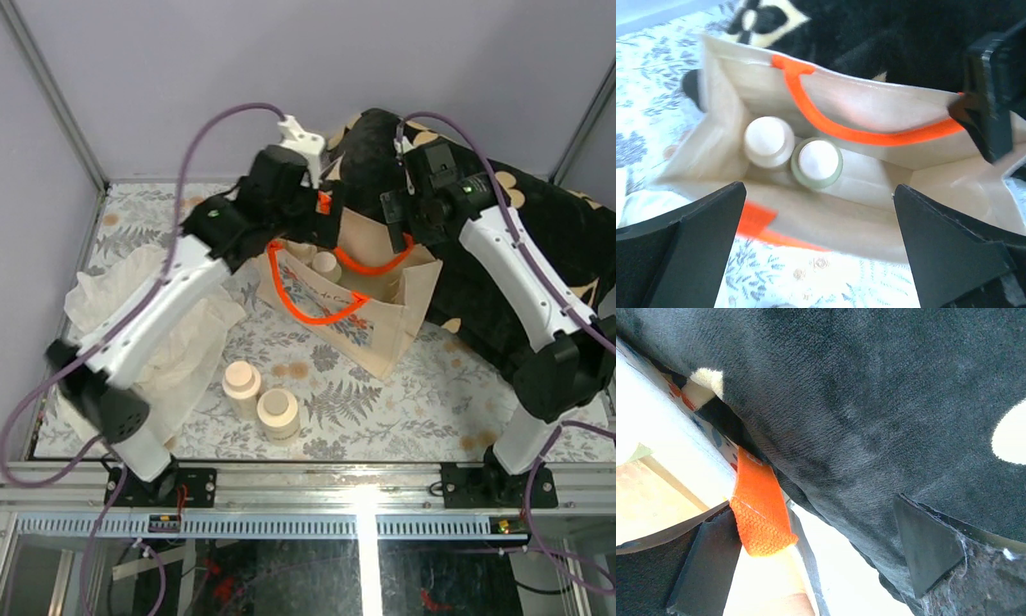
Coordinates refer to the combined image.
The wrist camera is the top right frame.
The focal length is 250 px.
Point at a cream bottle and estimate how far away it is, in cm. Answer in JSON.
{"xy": [768, 141], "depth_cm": 29.3}
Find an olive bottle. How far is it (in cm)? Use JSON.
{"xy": [817, 162], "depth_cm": 29.3}
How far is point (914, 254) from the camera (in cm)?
11.8
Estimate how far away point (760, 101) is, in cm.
29.6
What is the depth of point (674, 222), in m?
0.086
